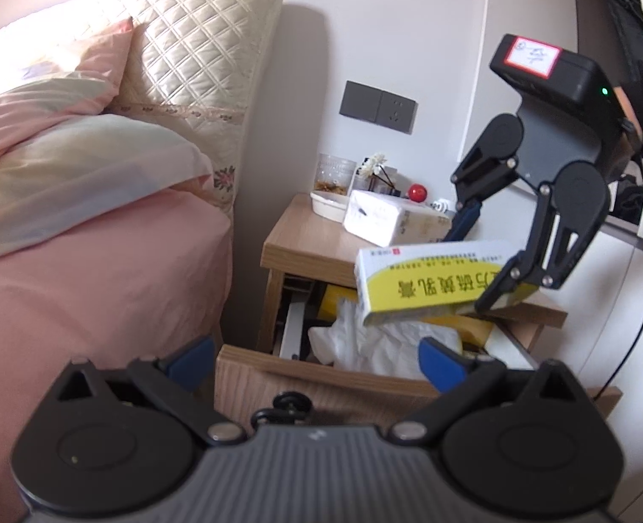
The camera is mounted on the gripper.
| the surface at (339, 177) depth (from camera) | 60 cm |
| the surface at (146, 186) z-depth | 32 cm |
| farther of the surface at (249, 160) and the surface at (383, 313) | The surface at (249, 160) |
